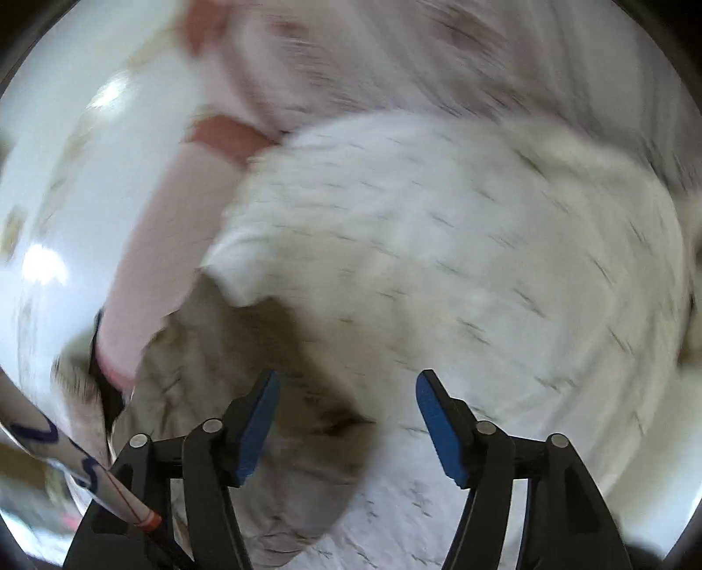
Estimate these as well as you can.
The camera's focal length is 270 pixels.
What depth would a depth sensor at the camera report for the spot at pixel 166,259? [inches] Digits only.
20.2
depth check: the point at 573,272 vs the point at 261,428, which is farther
point at 573,272
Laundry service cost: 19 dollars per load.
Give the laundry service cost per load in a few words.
19 dollars
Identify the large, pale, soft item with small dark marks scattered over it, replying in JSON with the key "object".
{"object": "patterned fabric"}
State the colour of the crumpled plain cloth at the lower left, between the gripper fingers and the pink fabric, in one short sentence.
The crumpled cloth is greyish brown.
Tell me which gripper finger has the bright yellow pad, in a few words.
Neither; both pads are blue.
